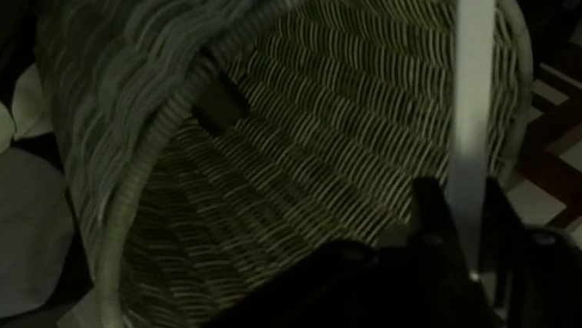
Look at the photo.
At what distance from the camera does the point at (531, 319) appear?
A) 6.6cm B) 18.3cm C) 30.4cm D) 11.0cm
D) 11.0cm
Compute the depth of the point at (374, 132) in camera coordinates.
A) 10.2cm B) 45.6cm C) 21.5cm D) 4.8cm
B) 45.6cm
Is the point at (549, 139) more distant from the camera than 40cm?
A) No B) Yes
B) Yes
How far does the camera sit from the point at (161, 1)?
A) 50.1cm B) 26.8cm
B) 26.8cm
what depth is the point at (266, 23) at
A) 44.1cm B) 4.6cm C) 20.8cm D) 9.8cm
C) 20.8cm
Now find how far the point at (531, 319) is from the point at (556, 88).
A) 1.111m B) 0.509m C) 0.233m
A) 1.111m
